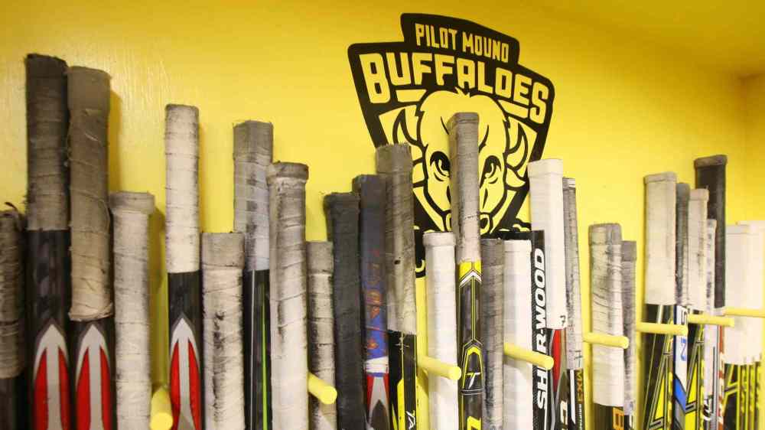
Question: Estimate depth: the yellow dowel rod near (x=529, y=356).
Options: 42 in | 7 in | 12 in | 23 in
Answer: 23 in

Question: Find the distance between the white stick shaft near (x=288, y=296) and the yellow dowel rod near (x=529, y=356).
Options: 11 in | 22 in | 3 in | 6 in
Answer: 11 in

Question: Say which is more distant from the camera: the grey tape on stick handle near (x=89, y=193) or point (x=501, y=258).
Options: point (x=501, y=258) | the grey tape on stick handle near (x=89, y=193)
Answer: point (x=501, y=258)

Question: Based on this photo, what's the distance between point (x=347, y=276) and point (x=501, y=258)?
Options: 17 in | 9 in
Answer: 9 in

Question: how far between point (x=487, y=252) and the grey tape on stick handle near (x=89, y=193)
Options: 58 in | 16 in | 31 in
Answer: 16 in

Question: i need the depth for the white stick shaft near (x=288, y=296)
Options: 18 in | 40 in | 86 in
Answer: 18 in

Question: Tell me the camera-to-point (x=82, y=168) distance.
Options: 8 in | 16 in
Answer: 16 in

